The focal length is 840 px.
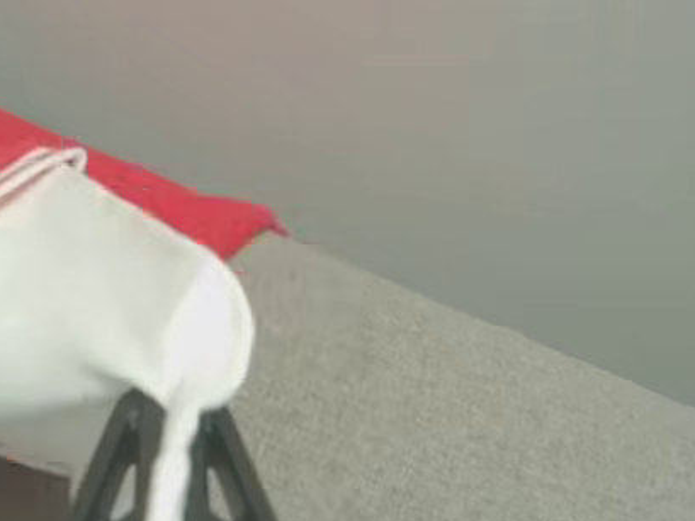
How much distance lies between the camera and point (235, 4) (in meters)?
0.499

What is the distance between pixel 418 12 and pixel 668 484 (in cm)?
28.2

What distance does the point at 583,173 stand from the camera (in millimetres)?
498

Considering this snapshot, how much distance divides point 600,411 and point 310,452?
0.372 ft

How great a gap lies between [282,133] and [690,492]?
0.330 metres

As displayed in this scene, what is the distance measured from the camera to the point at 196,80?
21.18 inches

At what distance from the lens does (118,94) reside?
22.15 inches

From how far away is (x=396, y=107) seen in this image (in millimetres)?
508

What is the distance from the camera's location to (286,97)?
525 mm

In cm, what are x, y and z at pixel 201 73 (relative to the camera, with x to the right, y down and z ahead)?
(-9.3, -11.8, 53.3)

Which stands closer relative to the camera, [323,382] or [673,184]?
[323,382]

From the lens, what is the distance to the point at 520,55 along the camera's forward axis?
1.542ft

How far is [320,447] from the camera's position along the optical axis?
245 millimetres

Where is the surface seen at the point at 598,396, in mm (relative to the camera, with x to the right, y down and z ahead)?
(85, 48, 314)

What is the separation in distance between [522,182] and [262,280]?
249 mm

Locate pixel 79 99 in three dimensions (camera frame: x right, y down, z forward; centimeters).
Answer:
(-18.7, -11.5, 57.4)

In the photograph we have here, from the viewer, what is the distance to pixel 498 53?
47.4 cm

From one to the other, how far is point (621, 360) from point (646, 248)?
8.2 centimetres

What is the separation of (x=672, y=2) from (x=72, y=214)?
1.226 feet
